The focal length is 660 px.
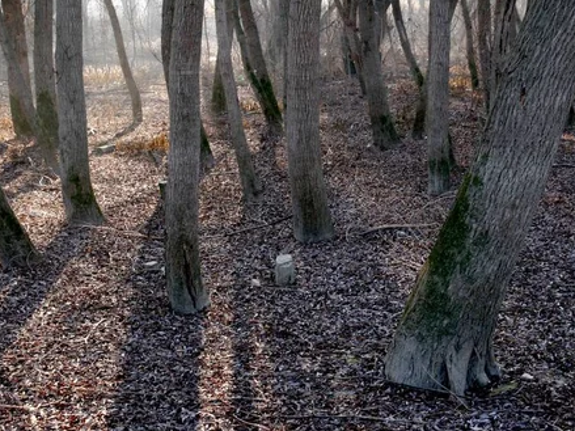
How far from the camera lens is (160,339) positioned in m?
5.19

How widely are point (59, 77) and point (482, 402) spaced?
5.51 metres

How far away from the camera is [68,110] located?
727 centimetres

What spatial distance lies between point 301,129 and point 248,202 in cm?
224

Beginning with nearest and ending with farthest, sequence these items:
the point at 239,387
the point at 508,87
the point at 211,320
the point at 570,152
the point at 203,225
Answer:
the point at 508,87 → the point at 239,387 → the point at 211,320 → the point at 203,225 → the point at 570,152

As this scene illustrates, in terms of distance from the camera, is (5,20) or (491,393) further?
(5,20)

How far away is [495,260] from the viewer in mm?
3795

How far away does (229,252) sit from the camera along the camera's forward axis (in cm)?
714

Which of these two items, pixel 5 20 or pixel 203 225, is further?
pixel 5 20

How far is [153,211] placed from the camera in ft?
27.9

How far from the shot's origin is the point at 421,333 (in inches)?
160

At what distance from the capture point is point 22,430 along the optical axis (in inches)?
153

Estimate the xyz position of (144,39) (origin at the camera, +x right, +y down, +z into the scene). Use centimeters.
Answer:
(-854, -1052, 3970)

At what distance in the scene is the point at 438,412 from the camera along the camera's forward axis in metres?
3.92

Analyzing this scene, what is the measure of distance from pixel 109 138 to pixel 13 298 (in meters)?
7.39

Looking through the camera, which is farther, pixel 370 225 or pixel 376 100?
pixel 376 100

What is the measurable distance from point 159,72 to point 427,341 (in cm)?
2400

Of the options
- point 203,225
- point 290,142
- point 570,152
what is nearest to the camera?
point 290,142

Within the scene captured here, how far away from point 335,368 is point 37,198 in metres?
5.77

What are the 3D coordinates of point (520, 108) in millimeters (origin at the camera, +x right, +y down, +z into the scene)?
(1255, -578, 3487)

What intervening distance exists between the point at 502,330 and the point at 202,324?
7.81ft

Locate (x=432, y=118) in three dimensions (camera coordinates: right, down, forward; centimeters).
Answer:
(175, -117, 786)

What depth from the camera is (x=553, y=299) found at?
18.0 feet
